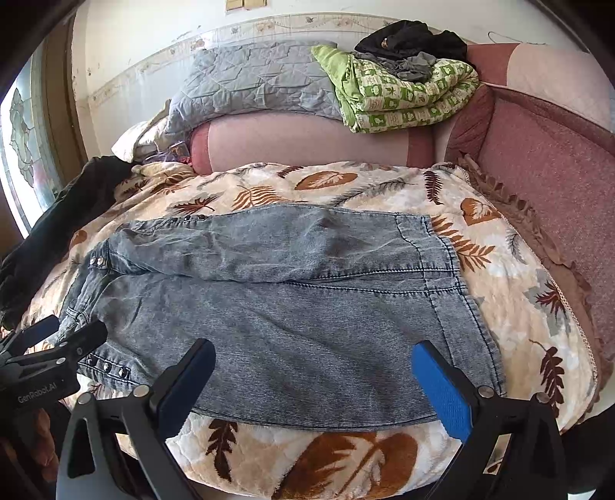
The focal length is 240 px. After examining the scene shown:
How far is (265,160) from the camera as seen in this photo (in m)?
0.651

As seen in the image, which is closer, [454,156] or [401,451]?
[401,451]

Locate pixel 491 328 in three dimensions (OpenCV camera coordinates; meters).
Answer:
(0.216, 0.069, 0.218)

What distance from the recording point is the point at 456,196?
1.548ft

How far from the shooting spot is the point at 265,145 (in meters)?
0.623

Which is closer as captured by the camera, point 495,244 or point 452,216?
point 495,244

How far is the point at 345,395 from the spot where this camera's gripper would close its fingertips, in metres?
0.097

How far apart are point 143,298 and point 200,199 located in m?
0.309

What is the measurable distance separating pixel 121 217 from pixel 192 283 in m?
0.378

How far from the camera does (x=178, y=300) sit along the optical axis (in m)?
0.268

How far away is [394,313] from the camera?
246 mm

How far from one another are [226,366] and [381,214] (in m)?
0.331

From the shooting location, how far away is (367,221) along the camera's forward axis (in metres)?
0.377

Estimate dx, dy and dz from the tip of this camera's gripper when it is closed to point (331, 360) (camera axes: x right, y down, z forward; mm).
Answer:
(18, 48, 83)

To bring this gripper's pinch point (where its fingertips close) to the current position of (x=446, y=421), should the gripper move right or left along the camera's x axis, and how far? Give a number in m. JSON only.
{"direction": "right", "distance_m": 0.050}

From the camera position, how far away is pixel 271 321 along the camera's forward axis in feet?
0.810

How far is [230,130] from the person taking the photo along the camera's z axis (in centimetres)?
60.7

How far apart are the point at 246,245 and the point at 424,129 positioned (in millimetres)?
646

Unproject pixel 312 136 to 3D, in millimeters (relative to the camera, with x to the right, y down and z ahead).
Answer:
(2, -388, 604)

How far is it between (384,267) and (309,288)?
9.6 centimetres

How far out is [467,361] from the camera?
190 mm

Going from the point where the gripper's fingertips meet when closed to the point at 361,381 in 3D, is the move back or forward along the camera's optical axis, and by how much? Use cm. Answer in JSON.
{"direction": "forward", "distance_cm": 6.6}

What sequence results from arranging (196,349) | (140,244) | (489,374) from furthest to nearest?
(140,244) → (489,374) → (196,349)

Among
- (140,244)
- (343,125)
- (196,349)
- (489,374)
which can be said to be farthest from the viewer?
(343,125)

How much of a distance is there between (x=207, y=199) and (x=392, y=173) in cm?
47.4

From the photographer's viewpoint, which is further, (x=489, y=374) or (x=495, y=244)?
(x=495, y=244)

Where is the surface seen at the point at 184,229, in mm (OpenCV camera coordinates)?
(-223, -73, 367)
